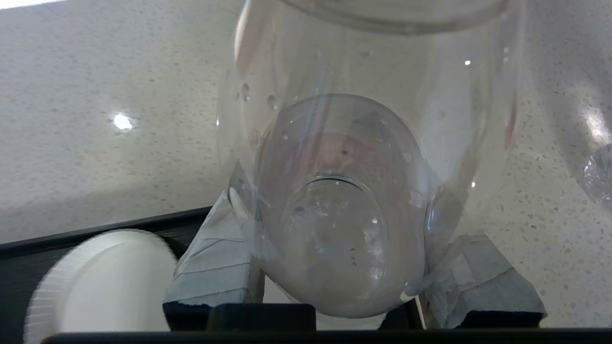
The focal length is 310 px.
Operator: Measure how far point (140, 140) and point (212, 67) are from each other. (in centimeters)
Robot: 8.9 centimeters.
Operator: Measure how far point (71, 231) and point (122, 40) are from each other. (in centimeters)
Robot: 18.0 centimeters.
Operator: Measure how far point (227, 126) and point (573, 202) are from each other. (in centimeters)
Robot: 27.3 centimeters.
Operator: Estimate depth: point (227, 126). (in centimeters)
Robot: 26.2 centimeters.
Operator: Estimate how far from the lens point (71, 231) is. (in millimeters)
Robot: 225 millimeters.
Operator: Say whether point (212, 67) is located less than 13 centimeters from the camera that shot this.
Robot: Nope.
